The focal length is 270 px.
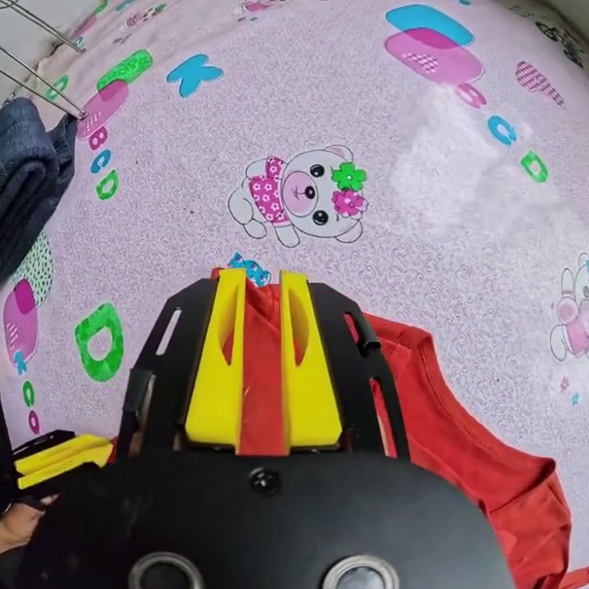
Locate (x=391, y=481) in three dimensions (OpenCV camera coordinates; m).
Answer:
(0.021, 0.039, 0.049)

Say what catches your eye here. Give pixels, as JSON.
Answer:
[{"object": "wire rack", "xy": [16, 71]}, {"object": "red shirt", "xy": [468, 444]}]

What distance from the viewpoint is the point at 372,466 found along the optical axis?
0.051 metres

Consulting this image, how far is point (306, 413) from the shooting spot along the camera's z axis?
0.221ft

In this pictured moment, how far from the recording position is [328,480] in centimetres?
4.8

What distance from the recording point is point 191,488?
44mm

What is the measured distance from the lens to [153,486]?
0.042 metres

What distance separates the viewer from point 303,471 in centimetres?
4.9

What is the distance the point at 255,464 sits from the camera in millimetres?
50

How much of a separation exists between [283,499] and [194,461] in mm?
19

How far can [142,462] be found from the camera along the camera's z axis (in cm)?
4.6

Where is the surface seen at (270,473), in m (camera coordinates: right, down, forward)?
(-0.004, 0.037, 0.050)
